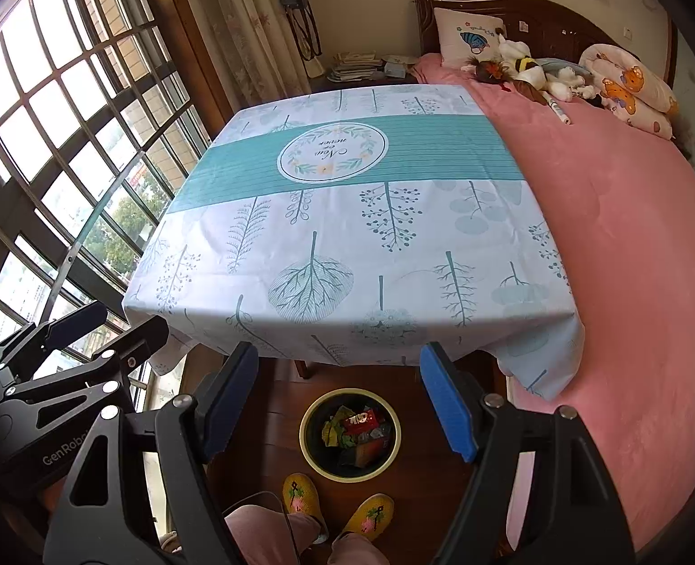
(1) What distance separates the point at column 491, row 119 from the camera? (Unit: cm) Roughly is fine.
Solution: 68 cm.
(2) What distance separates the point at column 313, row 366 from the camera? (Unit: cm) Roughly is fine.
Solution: 93 cm.
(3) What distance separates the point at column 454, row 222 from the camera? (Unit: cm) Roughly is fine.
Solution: 33 cm.
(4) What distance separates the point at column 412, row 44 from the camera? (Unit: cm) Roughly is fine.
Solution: 112 cm.
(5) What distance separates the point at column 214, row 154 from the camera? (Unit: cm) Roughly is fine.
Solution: 55 cm.
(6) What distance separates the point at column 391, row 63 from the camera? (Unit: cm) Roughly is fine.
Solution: 104 cm.
